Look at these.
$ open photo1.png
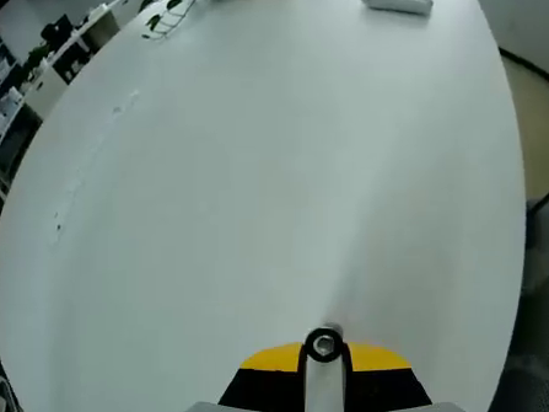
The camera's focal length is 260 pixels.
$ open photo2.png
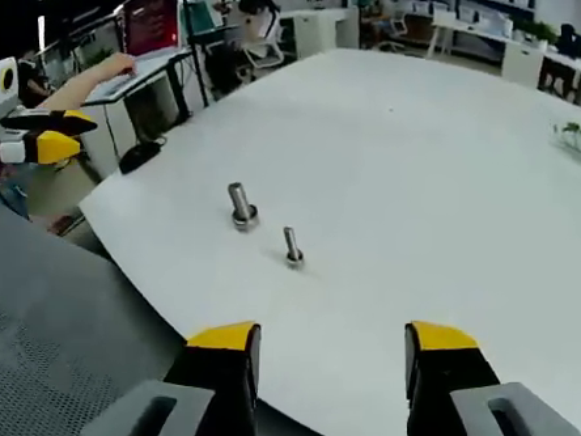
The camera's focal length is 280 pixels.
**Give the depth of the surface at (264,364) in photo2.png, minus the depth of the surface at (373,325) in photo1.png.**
7.0 cm

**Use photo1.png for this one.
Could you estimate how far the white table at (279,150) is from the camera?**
about 25.9 cm

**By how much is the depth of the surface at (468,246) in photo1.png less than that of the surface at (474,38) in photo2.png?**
304.8 cm

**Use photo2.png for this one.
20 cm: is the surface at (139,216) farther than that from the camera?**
yes

